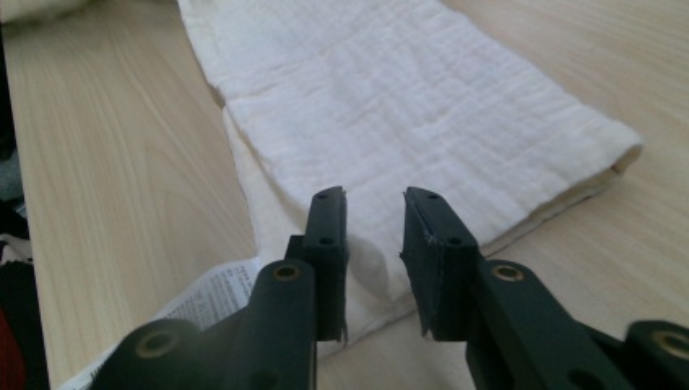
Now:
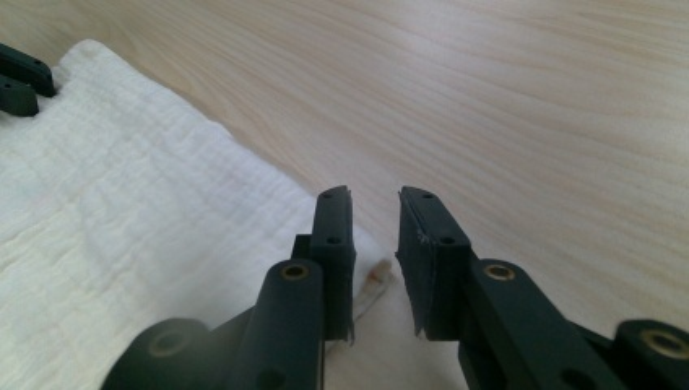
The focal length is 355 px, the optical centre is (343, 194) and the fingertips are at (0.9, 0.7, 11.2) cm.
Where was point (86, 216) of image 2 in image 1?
[336, 67]
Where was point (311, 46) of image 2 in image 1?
out of view
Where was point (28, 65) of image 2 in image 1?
out of view
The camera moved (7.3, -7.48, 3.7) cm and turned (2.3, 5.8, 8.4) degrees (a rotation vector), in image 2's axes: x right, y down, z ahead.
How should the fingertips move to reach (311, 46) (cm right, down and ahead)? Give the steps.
Same point in image 1: out of view, so can't triangulate
Depth ≈ 21.9 cm
Right of the camera = (x - centre x) · depth / focal length = (311 - 343) · 21.9 / 355 = -2.0 cm
Down from the camera = (y - centre y) · depth / focal length = (46 - 194) · 21.9 / 355 = -9.1 cm
Offset = (right, down, depth) - fingertips = (-2.0, -9.1, 21.9) - (0.9, 0.7, 11.2) = (-2.9, -9.8, 10.7) cm
Between the fingers? no
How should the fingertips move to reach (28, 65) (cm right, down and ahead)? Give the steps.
Same point in image 1: out of view, so can't triangulate
Depth ≈ 22.1 cm
Right of the camera ≈ -19.8 cm
Down from the camera ≈ -8.1 cm
Offset = (right, down, depth) - fingertips = (-19.8, -8.1, 22.1) - (0.9, 0.7, 11.2) = (-20.7, -8.8, 10.9) cm
Between the fingers? no
